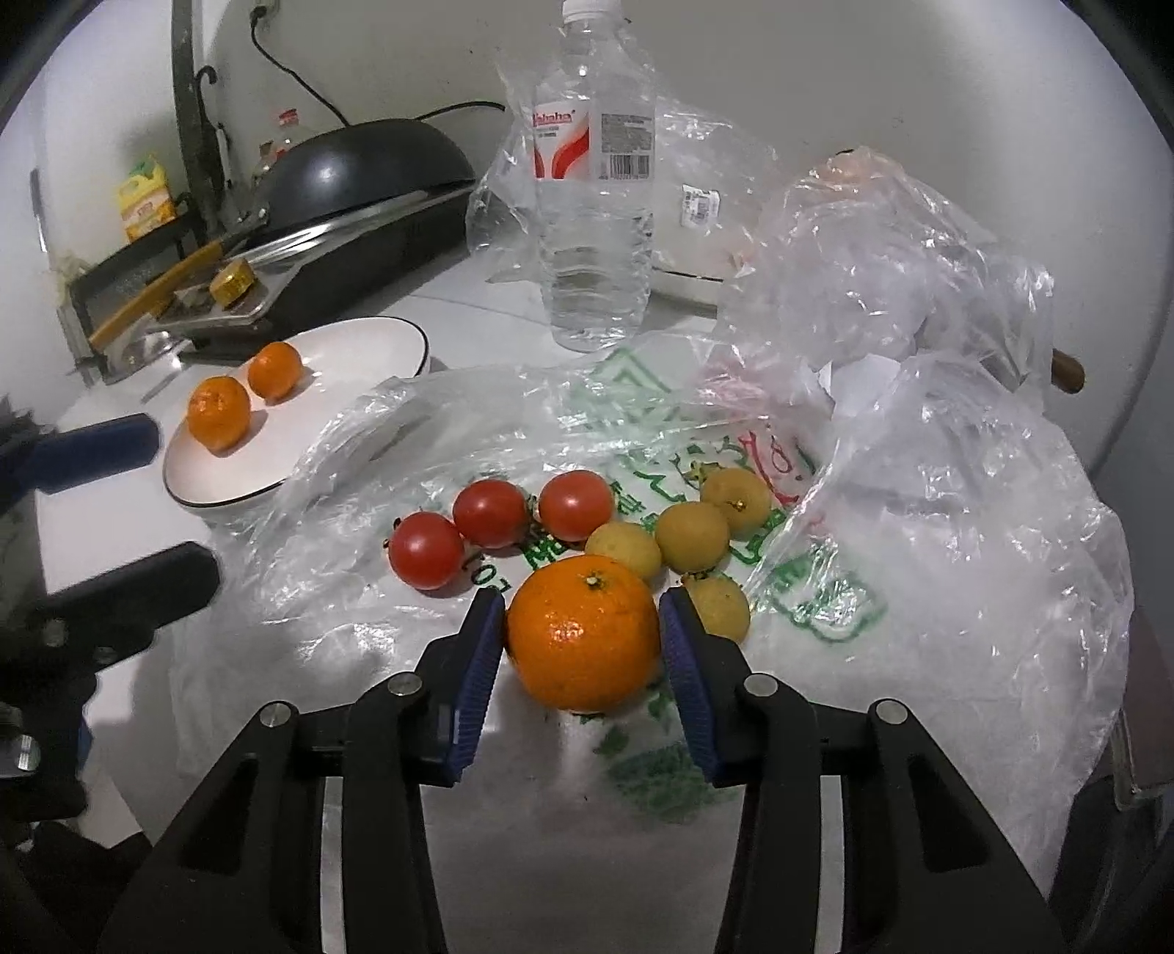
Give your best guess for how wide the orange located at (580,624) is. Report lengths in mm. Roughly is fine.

40

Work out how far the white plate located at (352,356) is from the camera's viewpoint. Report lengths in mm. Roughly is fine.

265

